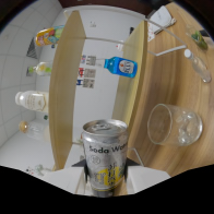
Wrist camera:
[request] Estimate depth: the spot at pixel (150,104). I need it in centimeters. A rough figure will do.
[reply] 39
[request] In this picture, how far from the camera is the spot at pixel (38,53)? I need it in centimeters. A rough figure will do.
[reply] 154
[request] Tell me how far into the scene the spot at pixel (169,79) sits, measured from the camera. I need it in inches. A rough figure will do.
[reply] 11
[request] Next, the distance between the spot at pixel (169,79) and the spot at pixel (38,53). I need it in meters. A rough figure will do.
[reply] 2.55
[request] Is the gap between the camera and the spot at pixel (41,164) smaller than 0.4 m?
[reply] no
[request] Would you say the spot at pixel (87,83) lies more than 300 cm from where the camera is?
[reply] no
